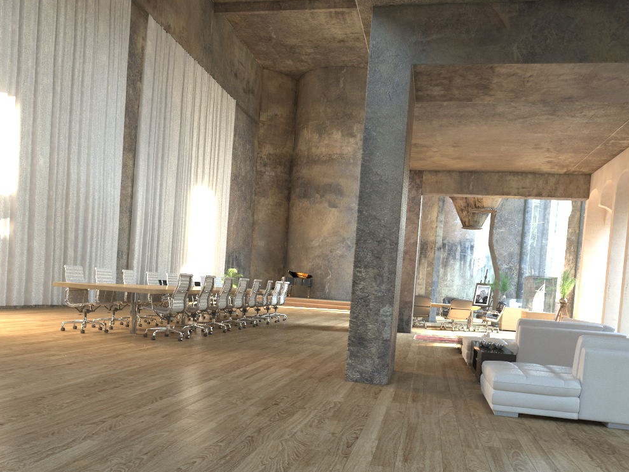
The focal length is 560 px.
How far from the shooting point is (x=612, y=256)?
10.7 meters

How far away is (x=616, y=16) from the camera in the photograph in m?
5.58

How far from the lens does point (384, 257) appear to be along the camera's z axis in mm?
5779

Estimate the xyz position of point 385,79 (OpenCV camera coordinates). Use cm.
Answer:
(72, -158, 597)

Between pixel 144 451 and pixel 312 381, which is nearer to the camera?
pixel 144 451

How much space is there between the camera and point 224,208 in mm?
24174

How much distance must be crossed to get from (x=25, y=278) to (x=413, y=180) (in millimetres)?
9137

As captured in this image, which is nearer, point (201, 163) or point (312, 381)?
point (312, 381)

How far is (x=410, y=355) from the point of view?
8.44 m

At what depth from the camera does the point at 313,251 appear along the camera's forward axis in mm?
27630

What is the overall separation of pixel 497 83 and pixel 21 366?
18.6 ft

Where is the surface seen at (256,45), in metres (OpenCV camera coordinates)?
(-2.61, -8.47, 26.53)

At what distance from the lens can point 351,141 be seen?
91.3 feet

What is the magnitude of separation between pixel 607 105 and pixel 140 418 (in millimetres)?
7816

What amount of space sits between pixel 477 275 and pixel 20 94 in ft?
66.8

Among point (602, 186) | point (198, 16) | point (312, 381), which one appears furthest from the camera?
point (198, 16)

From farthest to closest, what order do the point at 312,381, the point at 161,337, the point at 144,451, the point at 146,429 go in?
1. the point at 161,337
2. the point at 312,381
3. the point at 146,429
4. the point at 144,451

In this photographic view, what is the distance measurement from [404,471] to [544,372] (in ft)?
7.67

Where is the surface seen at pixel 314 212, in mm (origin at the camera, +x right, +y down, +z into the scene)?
(0, -1134, 27852)

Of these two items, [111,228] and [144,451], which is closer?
[144,451]

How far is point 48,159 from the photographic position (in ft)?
43.1

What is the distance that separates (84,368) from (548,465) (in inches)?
168

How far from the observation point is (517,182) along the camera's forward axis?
512 inches
